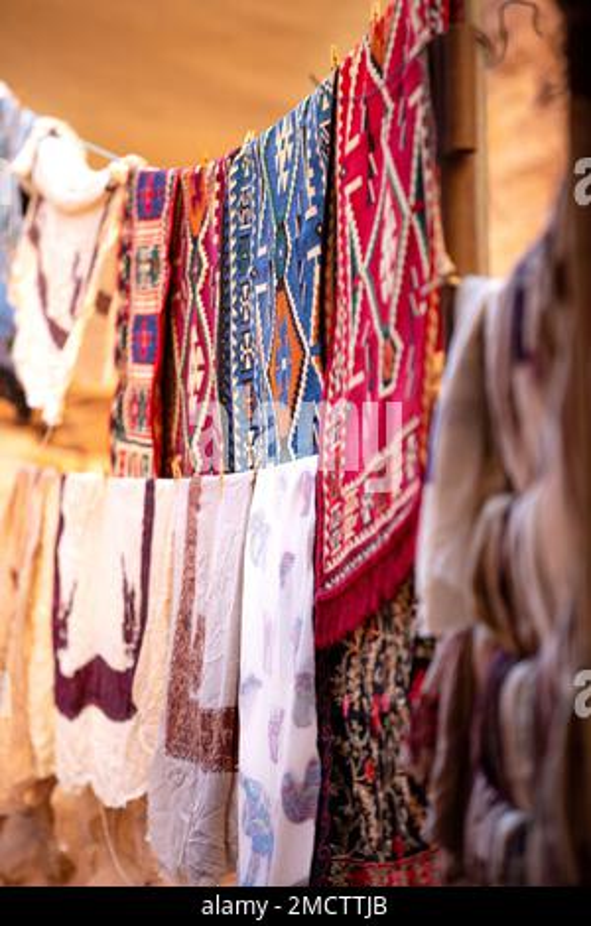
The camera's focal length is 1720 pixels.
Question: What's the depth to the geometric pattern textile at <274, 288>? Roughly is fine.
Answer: It's 384 centimetres away.

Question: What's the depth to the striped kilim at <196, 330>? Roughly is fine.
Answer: It's 422 centimetres away.

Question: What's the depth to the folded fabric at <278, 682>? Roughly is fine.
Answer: It's 363 centimetres away.

